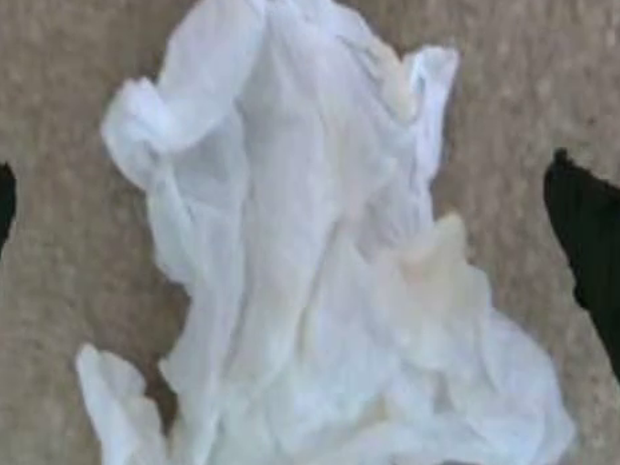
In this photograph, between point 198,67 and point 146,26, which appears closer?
point 198,67

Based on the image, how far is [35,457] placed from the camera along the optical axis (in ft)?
0.502

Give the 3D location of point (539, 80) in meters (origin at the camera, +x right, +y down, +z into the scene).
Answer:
(0.049, -0.025, 0.146)

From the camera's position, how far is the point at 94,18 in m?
0.146

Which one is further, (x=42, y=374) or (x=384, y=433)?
(x=42, y=374)

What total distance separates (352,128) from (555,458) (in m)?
0.065

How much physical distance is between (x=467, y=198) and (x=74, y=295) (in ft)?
0.304

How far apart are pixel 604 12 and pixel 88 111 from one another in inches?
4.54

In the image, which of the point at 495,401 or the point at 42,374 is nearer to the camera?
the point at 495,401

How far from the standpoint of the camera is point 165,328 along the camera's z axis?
153mm

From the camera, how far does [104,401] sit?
0.424ft

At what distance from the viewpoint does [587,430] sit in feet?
0.500

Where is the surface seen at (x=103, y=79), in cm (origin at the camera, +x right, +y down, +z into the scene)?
(-4.9, -2.7, 14.7)

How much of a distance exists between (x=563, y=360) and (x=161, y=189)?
9.3cm

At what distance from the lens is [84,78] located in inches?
5.79

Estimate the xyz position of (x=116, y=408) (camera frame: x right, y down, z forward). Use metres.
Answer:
(-0.039, 0.026, 0.128)

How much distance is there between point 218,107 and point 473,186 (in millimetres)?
60

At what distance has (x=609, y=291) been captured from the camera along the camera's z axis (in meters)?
0.111

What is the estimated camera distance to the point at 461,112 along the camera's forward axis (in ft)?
0.480

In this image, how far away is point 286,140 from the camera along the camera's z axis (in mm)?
124

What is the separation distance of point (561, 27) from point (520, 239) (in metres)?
0.035
